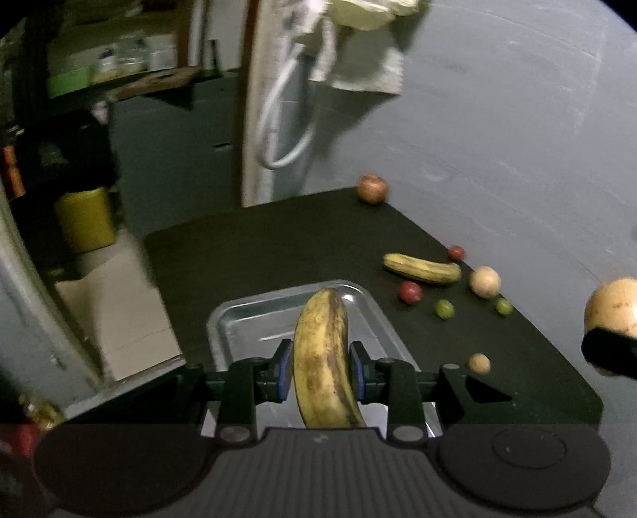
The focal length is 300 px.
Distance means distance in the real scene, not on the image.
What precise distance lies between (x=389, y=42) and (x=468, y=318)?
1.701ft

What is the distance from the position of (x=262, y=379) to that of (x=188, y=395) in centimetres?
3.3

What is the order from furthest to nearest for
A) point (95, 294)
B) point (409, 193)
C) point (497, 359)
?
point (95, 294)
point (409, 193)
point (497, 359)

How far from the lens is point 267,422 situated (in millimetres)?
255

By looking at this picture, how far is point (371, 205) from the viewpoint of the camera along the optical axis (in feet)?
1.926

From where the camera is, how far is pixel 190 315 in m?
0.326

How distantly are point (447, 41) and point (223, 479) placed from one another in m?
0.589

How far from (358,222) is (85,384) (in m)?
1.082

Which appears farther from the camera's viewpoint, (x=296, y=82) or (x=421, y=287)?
(x=296, y=82)

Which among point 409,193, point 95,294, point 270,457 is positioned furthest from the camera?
point 95,294

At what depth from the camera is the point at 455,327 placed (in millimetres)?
385

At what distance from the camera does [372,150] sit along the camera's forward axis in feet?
1.945

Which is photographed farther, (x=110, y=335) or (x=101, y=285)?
(x=101, y=285)

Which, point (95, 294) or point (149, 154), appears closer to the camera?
point (149, 154)

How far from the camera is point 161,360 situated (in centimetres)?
99.6

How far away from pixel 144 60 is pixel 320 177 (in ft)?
4.744

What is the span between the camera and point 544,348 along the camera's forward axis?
15.02 inches

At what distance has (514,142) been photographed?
1.164 ft

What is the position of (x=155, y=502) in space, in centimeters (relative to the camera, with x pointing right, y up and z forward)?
(-2.8, -3.8, 3.3)

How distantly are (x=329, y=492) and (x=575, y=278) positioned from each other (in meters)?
0.495

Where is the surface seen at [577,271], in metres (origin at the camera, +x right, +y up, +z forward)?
(0.395, 0.008, 0.332)

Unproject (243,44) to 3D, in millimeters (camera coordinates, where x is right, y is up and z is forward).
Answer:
(-208, 606, 574)

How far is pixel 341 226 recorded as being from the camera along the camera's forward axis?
1.676ft
